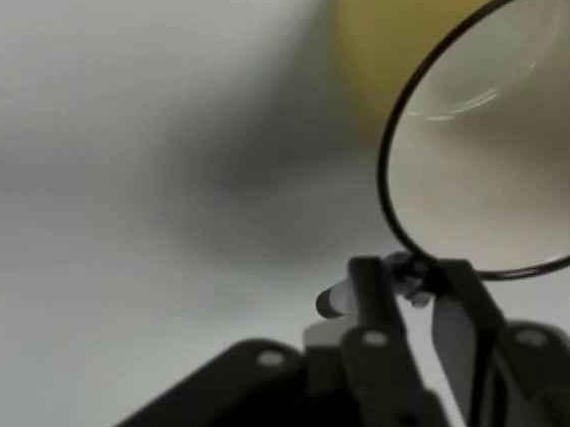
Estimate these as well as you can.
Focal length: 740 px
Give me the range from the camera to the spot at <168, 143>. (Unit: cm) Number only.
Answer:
28.4
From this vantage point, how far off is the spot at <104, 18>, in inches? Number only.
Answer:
9.8
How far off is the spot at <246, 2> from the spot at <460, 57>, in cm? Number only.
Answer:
8.2
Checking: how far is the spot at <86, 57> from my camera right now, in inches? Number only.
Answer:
10.1
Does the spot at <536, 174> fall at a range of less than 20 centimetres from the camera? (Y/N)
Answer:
N
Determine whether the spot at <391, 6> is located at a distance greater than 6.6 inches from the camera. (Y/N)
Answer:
Y
